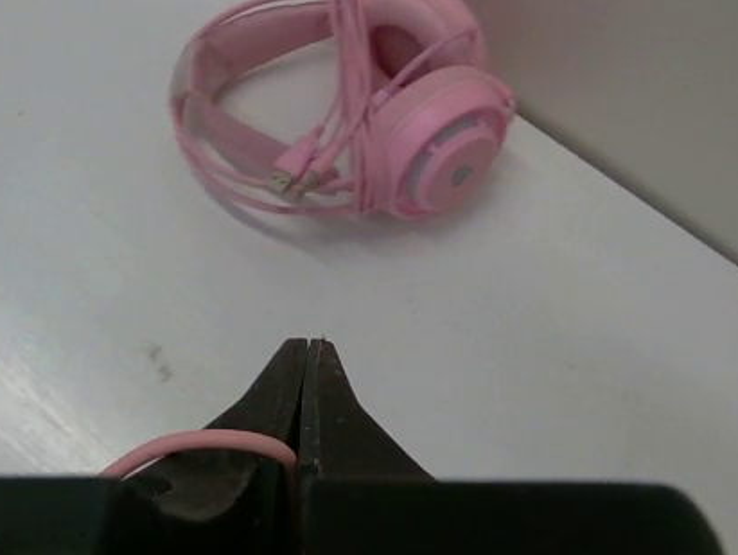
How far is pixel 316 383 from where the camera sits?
116 millimetres

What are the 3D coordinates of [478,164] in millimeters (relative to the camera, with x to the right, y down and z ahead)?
(69, -72, 449)

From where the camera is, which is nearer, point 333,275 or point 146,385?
point 146,385

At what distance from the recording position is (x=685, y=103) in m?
0.445

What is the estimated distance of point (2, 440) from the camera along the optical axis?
0.392 metres

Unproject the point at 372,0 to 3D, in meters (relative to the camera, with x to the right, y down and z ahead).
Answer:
(0.002, -0.176, 0.444)

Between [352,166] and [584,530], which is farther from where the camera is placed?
[352,166]

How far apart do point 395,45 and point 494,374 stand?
223mm

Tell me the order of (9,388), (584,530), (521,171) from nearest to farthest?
1. (584,530)
2. (9,388)
3. (521,171)

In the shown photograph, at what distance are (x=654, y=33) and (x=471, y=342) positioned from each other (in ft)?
0.715

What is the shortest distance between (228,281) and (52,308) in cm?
10.9

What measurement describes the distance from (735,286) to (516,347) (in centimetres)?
17.8

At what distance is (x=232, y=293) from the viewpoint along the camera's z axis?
1.474 feet

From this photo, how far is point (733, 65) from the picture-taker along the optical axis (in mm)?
406

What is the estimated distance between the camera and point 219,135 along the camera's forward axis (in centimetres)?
43.4

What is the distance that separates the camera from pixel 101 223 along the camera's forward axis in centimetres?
45.0

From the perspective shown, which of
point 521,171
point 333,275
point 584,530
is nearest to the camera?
point 584,530

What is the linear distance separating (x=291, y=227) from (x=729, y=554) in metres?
0.344

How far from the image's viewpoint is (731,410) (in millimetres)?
481

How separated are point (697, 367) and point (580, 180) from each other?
15.4 cm

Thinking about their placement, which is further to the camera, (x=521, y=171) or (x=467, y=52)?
(x=521, y=171)

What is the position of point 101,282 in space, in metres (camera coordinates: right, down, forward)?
(-0.169, 0.003, 0.436)

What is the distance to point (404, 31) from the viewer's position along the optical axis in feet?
1.468
